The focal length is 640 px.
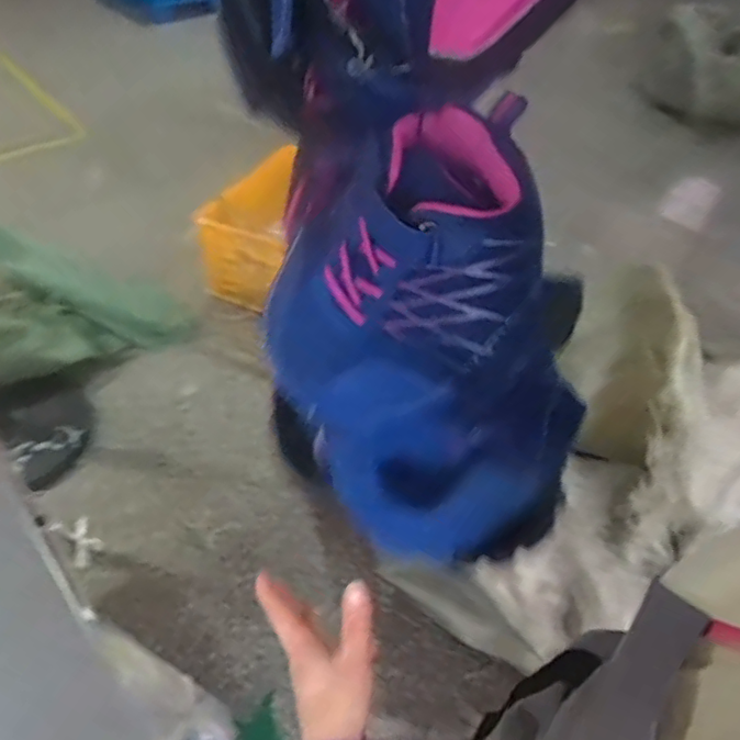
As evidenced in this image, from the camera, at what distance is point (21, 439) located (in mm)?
1761

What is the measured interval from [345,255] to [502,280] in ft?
0.327

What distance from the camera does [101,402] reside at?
75.92 inches

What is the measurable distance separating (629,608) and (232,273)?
1608 mm

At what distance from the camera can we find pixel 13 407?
5.747 feet

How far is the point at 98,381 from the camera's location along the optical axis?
1.975 metres

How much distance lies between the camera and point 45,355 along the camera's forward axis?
1922 mm

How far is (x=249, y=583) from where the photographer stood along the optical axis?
1.502m

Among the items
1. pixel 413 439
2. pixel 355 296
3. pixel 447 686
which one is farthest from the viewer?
pixel 447 686

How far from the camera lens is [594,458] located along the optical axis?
4.030 feet

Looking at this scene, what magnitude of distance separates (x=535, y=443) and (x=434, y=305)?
0.149m

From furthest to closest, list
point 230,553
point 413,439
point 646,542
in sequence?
point 230,553, point 646,542, point 413,439

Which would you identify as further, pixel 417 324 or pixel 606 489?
pixel 606 489

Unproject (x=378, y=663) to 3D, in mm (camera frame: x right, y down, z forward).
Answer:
(17, 618, 1356)

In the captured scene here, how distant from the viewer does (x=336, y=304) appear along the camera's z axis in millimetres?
374

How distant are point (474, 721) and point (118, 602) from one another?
0.820 metres

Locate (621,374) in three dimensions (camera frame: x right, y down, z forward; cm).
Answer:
(42.4, 0.8, 108.4)

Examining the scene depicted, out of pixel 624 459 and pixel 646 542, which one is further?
pixel 624 459

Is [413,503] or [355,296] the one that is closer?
[355,296]

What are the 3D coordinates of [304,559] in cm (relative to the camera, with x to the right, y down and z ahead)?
(-15.7, 45.5, 154.9)

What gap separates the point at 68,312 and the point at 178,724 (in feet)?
4.952

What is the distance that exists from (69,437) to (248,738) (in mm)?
918

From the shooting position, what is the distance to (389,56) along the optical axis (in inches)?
13.92
